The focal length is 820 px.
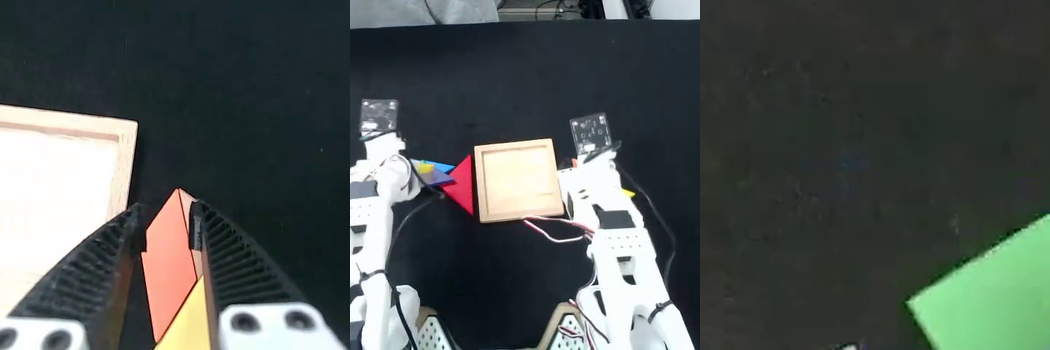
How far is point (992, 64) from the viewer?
0.596 ft

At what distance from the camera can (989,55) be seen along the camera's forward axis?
18.2 centimetres

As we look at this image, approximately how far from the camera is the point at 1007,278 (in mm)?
163

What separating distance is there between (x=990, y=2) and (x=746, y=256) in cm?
7.7

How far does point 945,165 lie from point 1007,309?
3.5 cm

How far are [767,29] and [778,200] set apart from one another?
0.128 ft

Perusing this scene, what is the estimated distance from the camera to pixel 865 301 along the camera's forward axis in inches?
6.92

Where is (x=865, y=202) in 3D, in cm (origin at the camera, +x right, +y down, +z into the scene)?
(-0.2, 0.6, 18.0)

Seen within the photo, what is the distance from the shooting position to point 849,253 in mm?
178

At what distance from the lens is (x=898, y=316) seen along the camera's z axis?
0.174 meters

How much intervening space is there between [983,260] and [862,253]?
28 millimetres

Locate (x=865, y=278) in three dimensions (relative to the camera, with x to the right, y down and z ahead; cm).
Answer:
(-0.2, 2.2, 17.7)

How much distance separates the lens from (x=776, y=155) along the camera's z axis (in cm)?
18.5

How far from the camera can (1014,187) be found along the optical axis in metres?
0.176

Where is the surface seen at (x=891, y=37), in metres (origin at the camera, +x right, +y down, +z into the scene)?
(0.004, -0.030, 0.186)

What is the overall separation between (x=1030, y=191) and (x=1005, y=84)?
0.024 m

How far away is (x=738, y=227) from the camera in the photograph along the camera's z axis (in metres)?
0.183

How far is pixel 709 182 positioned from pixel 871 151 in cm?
3.7
